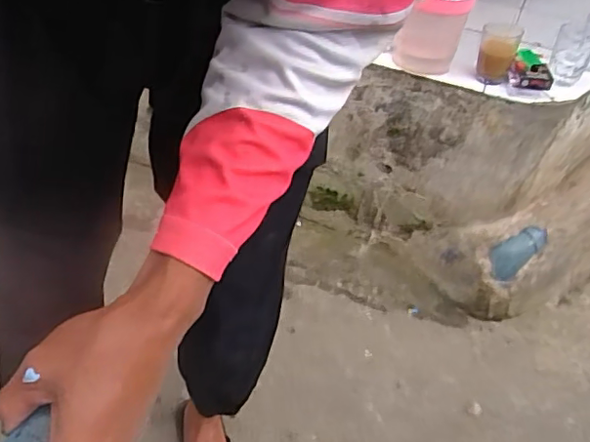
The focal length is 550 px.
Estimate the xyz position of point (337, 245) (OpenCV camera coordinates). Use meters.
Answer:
(0.107, 0.062, 1.393)

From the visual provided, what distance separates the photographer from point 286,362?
3.793 ft

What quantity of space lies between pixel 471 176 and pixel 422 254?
0.258 metres

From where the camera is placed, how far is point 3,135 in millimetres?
514

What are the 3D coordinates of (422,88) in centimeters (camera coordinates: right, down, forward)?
(24.6, -25.7, 107.7)

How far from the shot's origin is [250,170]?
1.129 ft

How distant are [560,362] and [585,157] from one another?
47.5cm

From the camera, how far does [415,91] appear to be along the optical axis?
1085 millimetres

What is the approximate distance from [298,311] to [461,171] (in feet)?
1.519

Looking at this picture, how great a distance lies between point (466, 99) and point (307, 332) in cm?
58.2

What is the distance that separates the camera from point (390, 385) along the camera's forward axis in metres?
1.127

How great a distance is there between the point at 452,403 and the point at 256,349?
1.712 feet

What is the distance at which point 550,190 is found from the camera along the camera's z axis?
49.51 inches

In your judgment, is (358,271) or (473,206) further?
(358,271)

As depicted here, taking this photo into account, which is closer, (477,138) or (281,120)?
(281,120)

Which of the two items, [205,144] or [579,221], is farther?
[579,221]

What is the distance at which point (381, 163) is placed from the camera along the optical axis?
3.995ft

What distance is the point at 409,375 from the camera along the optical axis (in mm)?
1151

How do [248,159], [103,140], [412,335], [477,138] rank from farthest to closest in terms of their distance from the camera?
[412,335] → [477,138] → [103,140] → [248,159]

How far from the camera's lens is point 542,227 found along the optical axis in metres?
1.222

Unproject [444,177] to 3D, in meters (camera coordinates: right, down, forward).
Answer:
(0.314, -0.092, 1.169)

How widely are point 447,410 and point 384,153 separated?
1.770 ft

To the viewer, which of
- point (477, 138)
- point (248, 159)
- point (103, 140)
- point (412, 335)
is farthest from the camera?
point (412, 335)
